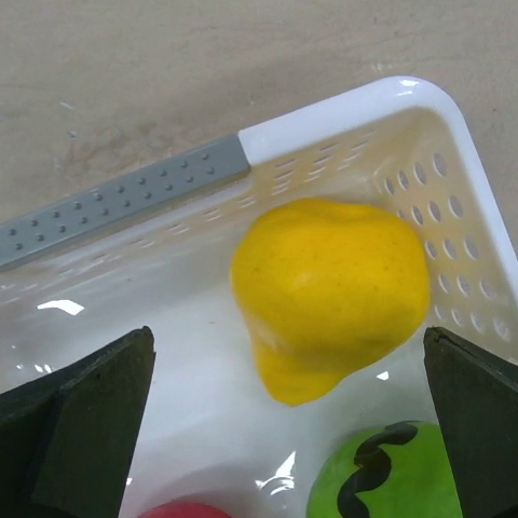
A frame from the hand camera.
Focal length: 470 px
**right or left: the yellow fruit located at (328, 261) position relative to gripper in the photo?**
right

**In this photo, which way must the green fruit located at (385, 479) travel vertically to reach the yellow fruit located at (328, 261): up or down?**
up

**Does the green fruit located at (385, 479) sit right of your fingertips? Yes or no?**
Yes

